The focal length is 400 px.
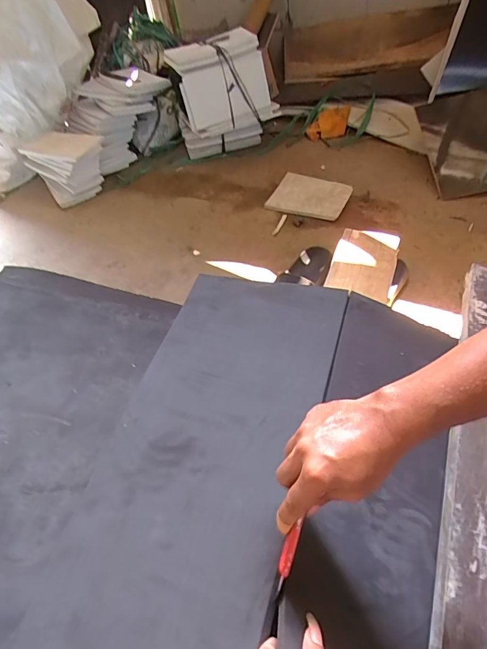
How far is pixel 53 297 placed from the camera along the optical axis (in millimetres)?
916

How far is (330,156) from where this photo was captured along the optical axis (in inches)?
53.46

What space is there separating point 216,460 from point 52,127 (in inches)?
51.99

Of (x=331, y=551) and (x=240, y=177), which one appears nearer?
(x=331, y=551)

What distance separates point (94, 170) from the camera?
129.7 centimetres

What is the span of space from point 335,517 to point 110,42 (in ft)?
5.275

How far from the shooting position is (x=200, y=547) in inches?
18.08

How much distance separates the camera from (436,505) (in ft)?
1.733

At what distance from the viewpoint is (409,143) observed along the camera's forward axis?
4.465ft

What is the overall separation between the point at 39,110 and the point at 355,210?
105.8cm

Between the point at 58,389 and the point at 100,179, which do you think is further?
the point at 100,179

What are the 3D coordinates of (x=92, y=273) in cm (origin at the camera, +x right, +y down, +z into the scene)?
(-42.3, -14.3, 113.3)

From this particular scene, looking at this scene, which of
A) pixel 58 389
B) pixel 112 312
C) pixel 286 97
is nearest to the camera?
pixel 58 389

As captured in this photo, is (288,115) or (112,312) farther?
(288,115)

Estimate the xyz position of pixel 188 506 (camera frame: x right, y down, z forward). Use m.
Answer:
(-0.067, 0.223, 0.494)

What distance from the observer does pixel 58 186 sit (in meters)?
1.327

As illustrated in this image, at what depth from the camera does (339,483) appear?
35.8 centimetres

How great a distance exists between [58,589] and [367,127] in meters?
1.497

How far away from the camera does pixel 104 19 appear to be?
4.427ft

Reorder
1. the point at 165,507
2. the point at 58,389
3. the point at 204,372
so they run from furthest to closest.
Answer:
1. the point at 58,389
2. the point at 204,372
3. the point at 165,507

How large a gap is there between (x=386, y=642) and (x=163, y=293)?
81.8cm

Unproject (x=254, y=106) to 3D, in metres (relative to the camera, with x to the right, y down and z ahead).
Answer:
(0.035, -0.699, 1.293)

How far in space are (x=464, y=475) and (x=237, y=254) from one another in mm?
784
